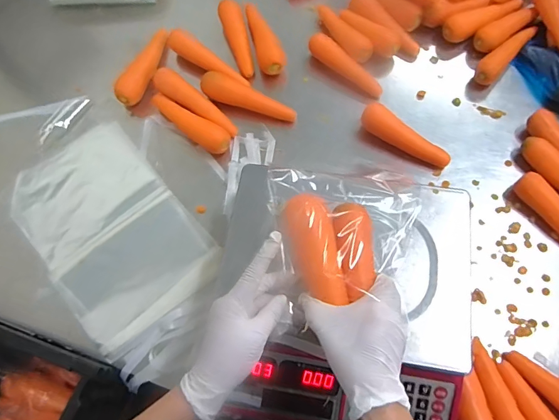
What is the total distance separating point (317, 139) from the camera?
669 millimetres

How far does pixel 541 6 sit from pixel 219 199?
66.6 centimetres

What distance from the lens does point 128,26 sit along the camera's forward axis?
86.7cm

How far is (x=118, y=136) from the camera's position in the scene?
2.297 feet

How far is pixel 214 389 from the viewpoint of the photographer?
1.197 ft

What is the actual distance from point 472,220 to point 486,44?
1.094 ft

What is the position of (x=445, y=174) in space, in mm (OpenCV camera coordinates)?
(266, -56, 641)

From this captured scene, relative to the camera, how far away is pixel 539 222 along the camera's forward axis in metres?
0.598

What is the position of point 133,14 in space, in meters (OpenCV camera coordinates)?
(-0.302, -0.406, 0.850)

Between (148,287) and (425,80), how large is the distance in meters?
0.573

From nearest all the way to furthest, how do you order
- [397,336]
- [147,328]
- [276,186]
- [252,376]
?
1. [397,336]
2. [276,186]
3. [252,376]
4. [147,328]

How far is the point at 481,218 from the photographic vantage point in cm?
60.0

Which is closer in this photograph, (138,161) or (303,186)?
(303,186)

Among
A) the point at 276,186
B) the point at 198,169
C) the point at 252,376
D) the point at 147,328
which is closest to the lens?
the point at 276,186

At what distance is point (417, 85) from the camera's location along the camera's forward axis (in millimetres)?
703

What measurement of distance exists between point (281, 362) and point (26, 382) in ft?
1.303

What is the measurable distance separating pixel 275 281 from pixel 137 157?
15.22 inches

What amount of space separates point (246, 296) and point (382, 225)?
0.192 metres

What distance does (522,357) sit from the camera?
1.689ft

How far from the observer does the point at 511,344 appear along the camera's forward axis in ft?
1.740

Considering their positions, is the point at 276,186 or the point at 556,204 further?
the point at 556,204

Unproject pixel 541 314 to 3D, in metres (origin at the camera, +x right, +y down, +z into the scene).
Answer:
(0.359, 0.143, 0.545)
